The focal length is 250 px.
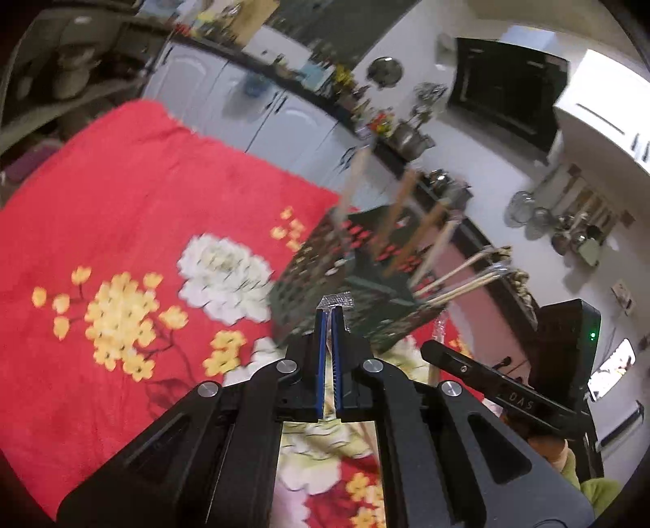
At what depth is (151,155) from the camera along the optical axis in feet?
0.926

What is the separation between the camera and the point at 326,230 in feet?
0.707

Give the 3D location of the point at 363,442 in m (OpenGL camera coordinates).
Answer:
(0.038, -0.182, -0.196)

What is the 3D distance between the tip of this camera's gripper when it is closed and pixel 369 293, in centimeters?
8.6

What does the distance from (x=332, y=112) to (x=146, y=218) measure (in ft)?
5.052

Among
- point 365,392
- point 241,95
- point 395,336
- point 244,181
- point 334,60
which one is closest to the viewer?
point 365,392

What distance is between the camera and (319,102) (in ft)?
4.446

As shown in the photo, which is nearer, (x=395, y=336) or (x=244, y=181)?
(x=395, y=336)

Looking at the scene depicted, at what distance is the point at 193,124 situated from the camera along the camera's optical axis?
1258 mm

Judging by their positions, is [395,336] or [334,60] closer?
[395,336]

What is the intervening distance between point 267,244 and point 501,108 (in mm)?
1477

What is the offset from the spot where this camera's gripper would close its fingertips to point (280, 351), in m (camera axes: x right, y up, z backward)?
(-0.042, -0.054, -0.095)

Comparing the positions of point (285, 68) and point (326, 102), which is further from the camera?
point (326, 102)

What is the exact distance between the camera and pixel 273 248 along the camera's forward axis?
0.320 metres

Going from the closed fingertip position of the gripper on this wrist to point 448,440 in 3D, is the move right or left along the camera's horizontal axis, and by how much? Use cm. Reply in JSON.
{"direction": "right", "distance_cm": 3.3}

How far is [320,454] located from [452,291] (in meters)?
0.227

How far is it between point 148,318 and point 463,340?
0.630 meters

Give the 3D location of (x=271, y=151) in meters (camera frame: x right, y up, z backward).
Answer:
(-0.355, 0.712, -1.531)

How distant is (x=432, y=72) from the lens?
165.3 centimetres

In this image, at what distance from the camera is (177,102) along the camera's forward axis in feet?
3.654

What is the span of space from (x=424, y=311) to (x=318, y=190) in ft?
1.303

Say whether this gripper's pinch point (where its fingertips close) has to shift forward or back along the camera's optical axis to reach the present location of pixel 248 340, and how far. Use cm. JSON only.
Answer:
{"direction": "forward", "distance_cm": 8.1}

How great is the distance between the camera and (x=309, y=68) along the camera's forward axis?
157.2 cm

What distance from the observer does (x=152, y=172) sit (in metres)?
0.263

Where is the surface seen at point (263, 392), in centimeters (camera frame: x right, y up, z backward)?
(-1.8, -3.9, -6.4)

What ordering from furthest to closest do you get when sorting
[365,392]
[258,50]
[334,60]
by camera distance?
[334,60] > [258,50] > [365,392]

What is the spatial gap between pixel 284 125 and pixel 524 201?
1.427 meters
